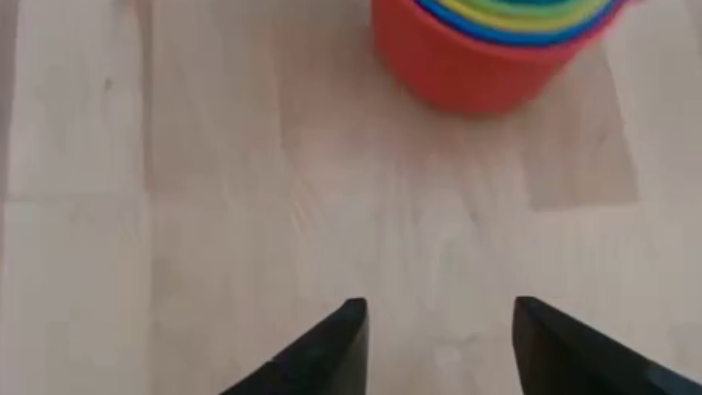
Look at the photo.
Looking at this photo, what's the depth of the point at (455, 297), in inches? Leave out the unit. 6.9
How far away does the point at (644, 114) sit from the point where this was shot, in inches? Leave out the unit. 8.0
hey which is further back, the point at (231, 352) or the point at (679, 122) point at (679, 122)
Can you tell how far the point at (653, 126) is from the camera, in inches? Leave out the unit. 7.9
Could you estimate how far the point at (653, 85) is from the camera, in inches? Leave out the unit. 8.2
